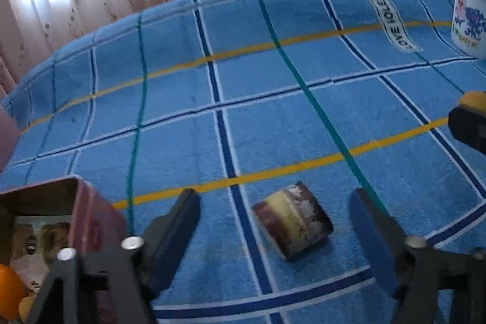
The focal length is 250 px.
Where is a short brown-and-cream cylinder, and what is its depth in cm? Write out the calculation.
Position in the image: (293, 226)
Edges: (267, 236), (319, 203)
Size in pixels = sqrt((319 - 267)^2 + (236 - 203)^2) = 62 px
True size: about 2.8 cm
Depth = focal length * true size / size in pixels = 250 * 2.8 / 62 = 11.3 cm
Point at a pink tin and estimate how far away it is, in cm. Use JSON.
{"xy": [94, 212], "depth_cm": 10.8}
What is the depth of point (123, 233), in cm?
13.0
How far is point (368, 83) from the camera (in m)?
0.213
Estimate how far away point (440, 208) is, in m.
0.124
